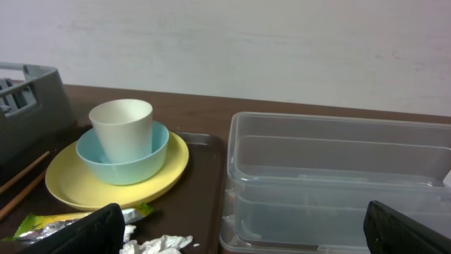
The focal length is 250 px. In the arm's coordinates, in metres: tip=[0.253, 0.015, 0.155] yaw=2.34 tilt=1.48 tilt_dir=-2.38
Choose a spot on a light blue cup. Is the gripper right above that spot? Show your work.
Light blue cup: pixel (128, 173)
Where the gripper would land: below the picture
Gap right in the picture ≈ -0.134 m
Gap up in the picture ≈ 0.175 m
Picture right, in the arm's axes = (cos(yaw), sin(yaw)) = (cos(2.34), sin(2.34)) = (-0.696, 0.718)
Picture up, in the arm's axes = (-sin(yaw), cos(yaw)) = (-0.718, -0.696)
Move = gap right × picture right + gap up × picture up = -0.134 × (-0.696, 0.718) + 0.175 × (-0.718, -0.696) = (-0.032, -0.218) m
Target = tip + move = (0.253, 0.015) + (-0.032, -0.218) = (0.221, -0.203) m
Length of the move = √((-0.032)² + (-0.218)²) = 0.220 m
Lined up (within 0.02 m)? 0.220 ≥ 0.02, so no
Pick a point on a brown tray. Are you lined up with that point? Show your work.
Brown tray: pixel (186, 215)
Where the gripper would land: below the picture
Gap right in the picture ≈ -0.057 m
Gap up in the picture ≈ 0.140 m
Picture right, in the arm's axes = (cos(yaw), sin(yaw)) = (cos(2.34), sin(2.34)) = (-0.696, 0.718)
Picture up, in the arm's axes = (-sin(yaw), cos(yaw)) = (-0.718, -0.696)
Move = gap right × picture right + gap up × picture up = -0.057 × (-0.696, 0.718) + 0.140 × (-0.718, -0.696) = (-0.061, -0.138) m
Target = tip + move = (0.253, 0.015) + (-0.061, -0.138) = (0.192, -0.123) m
Length of the move = √((-0.061)² + (-0.138)²) = 0.151 m
Lined up (within 0.02 m)? 0.151 ≥ 0.02, so no
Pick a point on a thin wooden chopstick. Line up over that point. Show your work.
Thin wooden chopstick: pixel (19, 176)
Where the gripper would land: below the picture
Gap right in the picture ≈ -0.290 m
Gap up in the picture ≈ 0.189 m
Picture right, in the arm's axes = (cos(yaw), sin(yaw)) = (cos(2.34), sin(2.34)) = (-0.696, 0.718)
Picture up, in the arm's axes = (-sin(yaw), cos(yaw)) = (-0.718, -0.696)
Move = gap right × picture right + gap up × picture up = -0.290 × (-0.696, 0.718) + 0.189 × (-0.718, -0.696) = (0.066, -0.340) m
Target = tip + move = (0.253, 0.015) + (0.066, -0.340) = (0.319, -0.325) m
Length of the move = √(0.066² + (-0.340)²) = 0.346 m
Lined up to begin with (within 0.02 m)? 0.346 ≥ 0.02, so no
